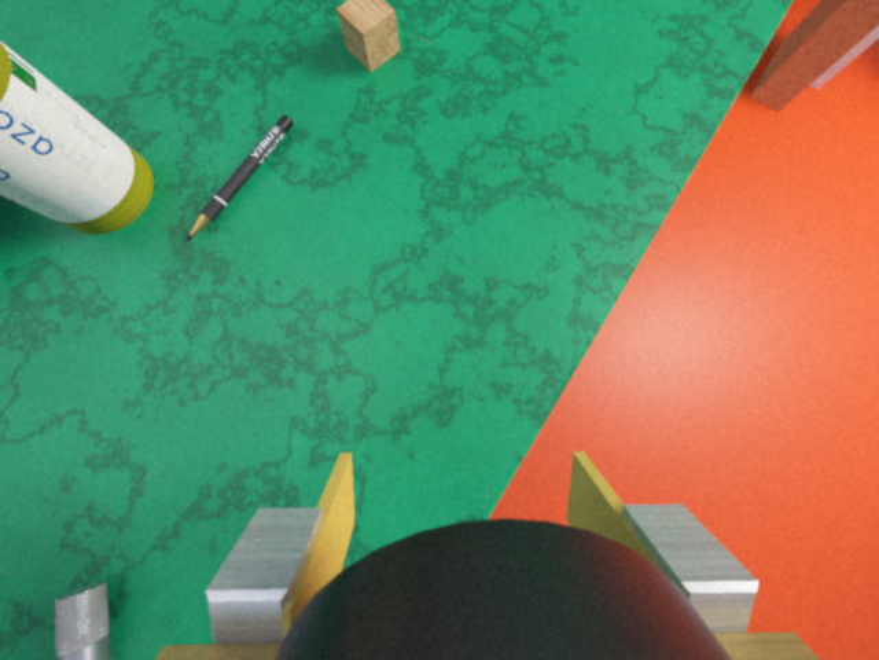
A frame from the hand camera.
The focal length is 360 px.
Q1. Aligning with the pen. Lateral correction? Vertical correction? Use a full sentence.
A1. Lining up the fingers on the pen means moving them 125 mm to the left and 111 mm up.

Q2. Say the move that gets the fingers lined up with the cube. Use a full sentence.
A2. To aim the arm at the cube, jog it 45 mm to the left and 197 mm up.

Q3. Horizontal and vertical move so the jaws point at pixel x=289, y=354? Use a full sentence.
A3. The planar move that aligns the end effector with pixel x=289, y=354 is 90 mm to the left and 7 mm up.

Q4. With respect to the TCP, which is closer, pixel x=308, y=325 or pixel x=143, y=435? Use a full sentence.
A4. Weighing pixel x=308, y=325 against pixel x=143, y=435, the one closer to the hand is pixel x=308, y=325.

Q5. How far ahead, along the approach direction, is the pen from the gripper fingers? Use a full sentence.
A5. For the fingertips to be even with the pen, the arm must advance 152 mm.

